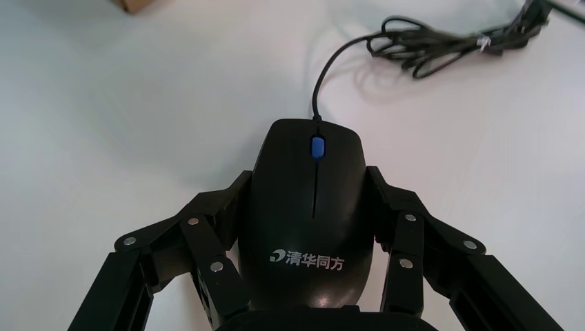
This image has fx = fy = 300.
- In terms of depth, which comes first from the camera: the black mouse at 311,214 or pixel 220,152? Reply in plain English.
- In the comparison between the black mouse at 311,214 and pixel 220,152, the closer to the camera is the black mouse at 311,214.
